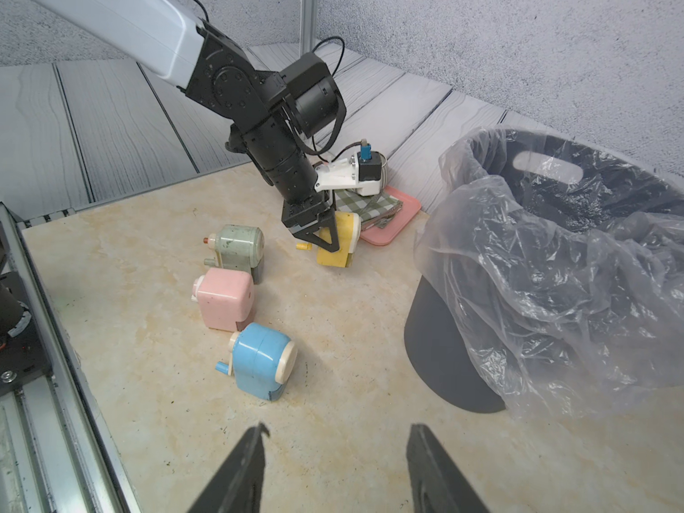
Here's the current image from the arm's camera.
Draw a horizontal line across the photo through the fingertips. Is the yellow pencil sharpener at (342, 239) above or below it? Above
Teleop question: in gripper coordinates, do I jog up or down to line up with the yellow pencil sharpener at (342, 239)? down
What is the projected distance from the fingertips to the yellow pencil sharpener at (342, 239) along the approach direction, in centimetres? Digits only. 36.0
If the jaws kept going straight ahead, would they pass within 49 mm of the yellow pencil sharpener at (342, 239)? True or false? False
